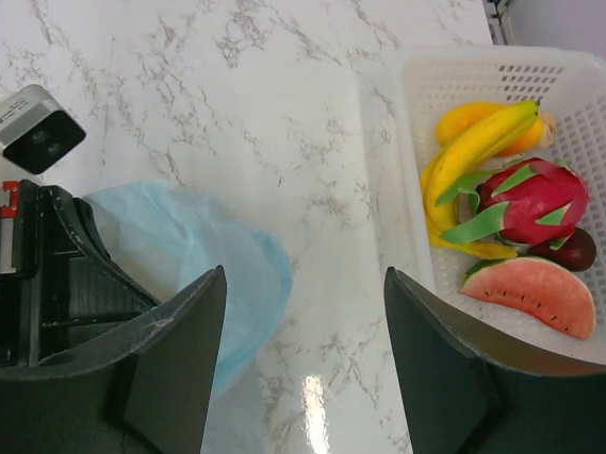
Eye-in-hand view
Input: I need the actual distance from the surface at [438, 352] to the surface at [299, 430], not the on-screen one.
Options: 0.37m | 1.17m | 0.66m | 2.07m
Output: 0.37m
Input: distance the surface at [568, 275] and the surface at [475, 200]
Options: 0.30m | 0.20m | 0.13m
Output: 0.13m
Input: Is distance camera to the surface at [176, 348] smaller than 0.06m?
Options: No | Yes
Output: No
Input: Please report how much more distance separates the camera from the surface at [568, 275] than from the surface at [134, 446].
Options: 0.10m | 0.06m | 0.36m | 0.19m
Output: 0.36m
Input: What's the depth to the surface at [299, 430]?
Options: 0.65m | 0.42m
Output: 0.42m
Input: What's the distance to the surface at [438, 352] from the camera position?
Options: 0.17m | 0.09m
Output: 0.09m
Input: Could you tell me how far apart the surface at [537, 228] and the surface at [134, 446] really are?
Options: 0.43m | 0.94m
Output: 0.43m
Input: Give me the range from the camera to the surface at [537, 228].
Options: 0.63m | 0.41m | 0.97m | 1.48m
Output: 0.41m
